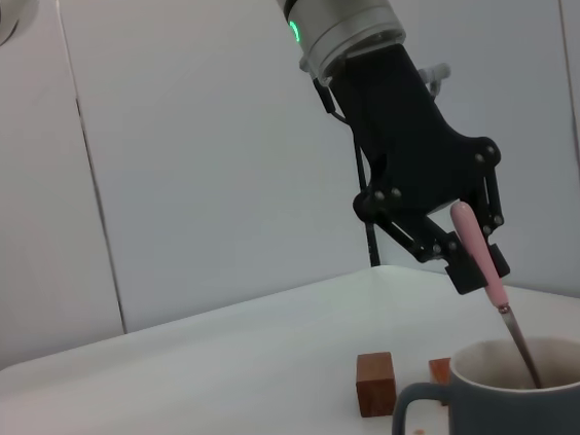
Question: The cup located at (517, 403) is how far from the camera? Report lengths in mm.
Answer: Roughly 300 mm.

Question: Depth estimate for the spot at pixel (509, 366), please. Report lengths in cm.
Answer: Roughly 35.7 cm.

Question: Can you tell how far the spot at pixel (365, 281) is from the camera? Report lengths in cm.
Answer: Roughly 93.9 cm.

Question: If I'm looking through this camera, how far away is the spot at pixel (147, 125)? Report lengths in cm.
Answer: Roughly 86.6 cm.

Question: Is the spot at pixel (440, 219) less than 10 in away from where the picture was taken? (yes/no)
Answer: No.

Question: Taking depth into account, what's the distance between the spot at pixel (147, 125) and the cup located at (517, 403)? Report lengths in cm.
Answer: Roughly 67.8 cm.

